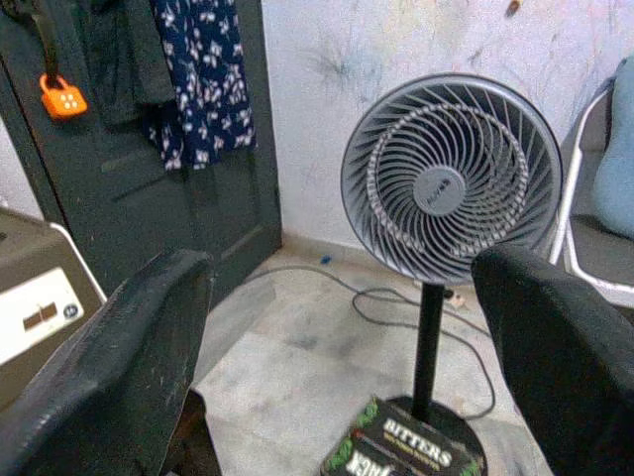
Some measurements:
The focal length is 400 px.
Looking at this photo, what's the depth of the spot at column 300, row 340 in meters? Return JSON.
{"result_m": 1.148}
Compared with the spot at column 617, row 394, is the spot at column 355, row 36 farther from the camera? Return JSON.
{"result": true}
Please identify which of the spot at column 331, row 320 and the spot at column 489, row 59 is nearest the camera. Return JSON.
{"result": "spot at column 489, row 59"}
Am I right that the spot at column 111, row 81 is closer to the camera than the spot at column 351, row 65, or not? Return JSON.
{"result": true}
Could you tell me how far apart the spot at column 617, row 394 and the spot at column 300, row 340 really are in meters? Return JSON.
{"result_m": 1.129}
